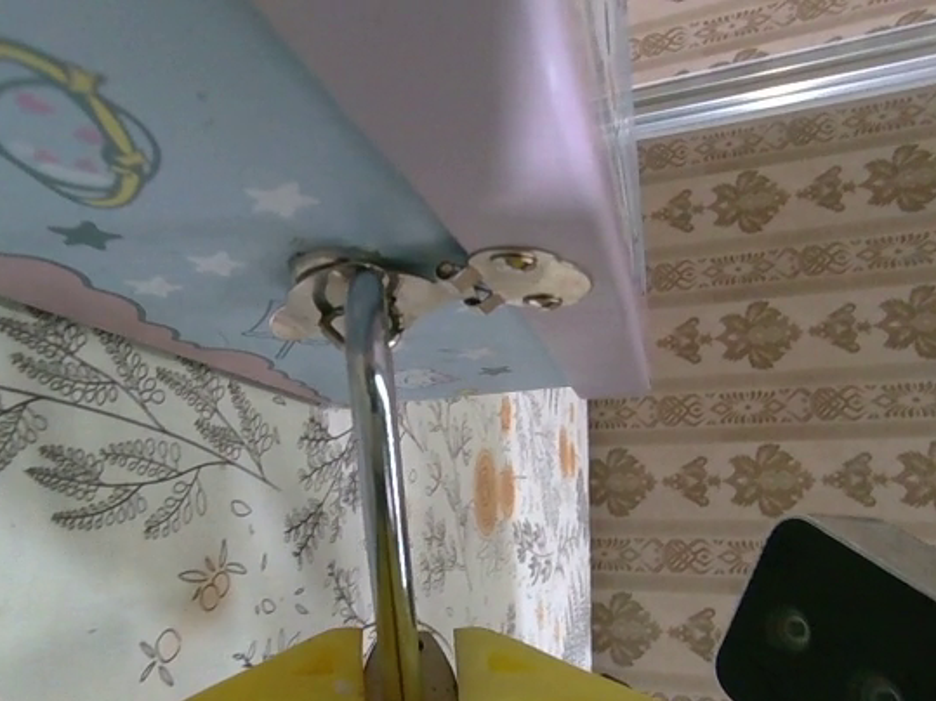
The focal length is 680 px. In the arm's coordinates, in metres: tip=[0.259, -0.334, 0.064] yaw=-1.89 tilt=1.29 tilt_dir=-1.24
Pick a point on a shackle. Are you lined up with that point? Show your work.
Shackle: pixel (384, 504)
Spot straight below the gripper: (140, 647)
Offset right in the picture ≈ -0.022 m, ignoring height (the point only appears right of the landing spot because of the viewpoint)
Offset up in the picture ≈ 0.021 m
Picture right, in the arm's axes = (cos(yaw), sin(yaw)) = (cos(-1.89), sin(-1.89)) = (-0.314, -0.949)
Picture up, in the arm's axes = (-sin(yaw), cos(yaw)) = (0.949, -0.314)
Move = offset right · picture right + offset up · picture up = -0.022 · (-0.314, -0.949) + 0.021 · (0.949, -0.314) = (0.027, 0.014) m
Goal = tip + move = (0.259, -0.334) + (0.027, 0.014) = (0.286, -0.320) m
Distance to move = √(0.027² + 0.014²) = 0.030 m
Lined up (within 0.02 m)? 0.030 ≥ 0.02, so no
